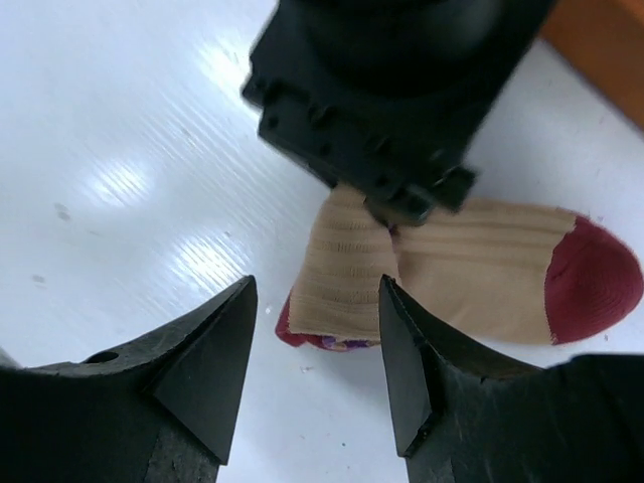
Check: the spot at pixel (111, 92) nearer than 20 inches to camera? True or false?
true
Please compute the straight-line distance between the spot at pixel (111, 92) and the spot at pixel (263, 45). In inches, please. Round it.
6
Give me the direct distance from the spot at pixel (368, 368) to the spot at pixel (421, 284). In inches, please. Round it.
2
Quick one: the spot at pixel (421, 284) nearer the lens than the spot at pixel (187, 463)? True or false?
false
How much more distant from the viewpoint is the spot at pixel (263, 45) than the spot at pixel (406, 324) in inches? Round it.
1
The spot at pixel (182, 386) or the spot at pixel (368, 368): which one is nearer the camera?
spot at pixel (182, 386)
